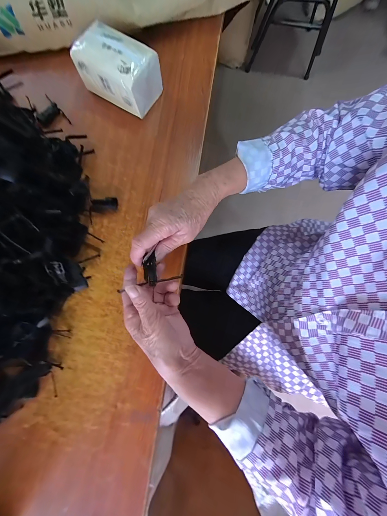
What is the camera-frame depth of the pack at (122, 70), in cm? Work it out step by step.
Edges: (72, 44), (162, 93)
Actual span parallel to the image plane: about 19.3 cm
Apparent span = sqrt((162 - 72)^2 + (93 - 44)^2) = 102 px
Focal length: about 190 px
Distance from the camera = focal length * actual span / apparent span = 190 * 19.3 / 102 = 36.0 cm
